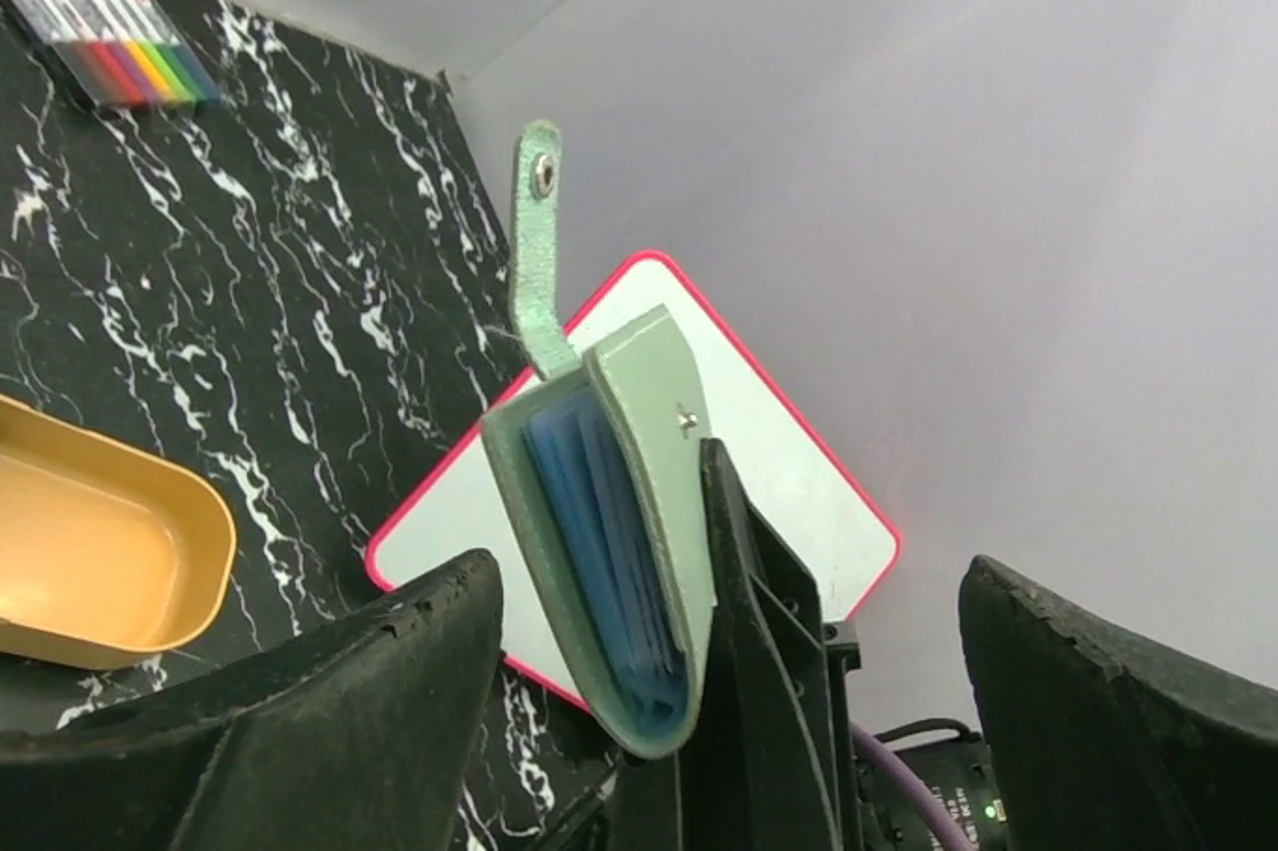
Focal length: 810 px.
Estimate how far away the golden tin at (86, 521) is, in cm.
38.6
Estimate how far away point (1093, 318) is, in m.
0.705
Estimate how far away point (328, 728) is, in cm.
8.4
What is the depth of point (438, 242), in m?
0.765
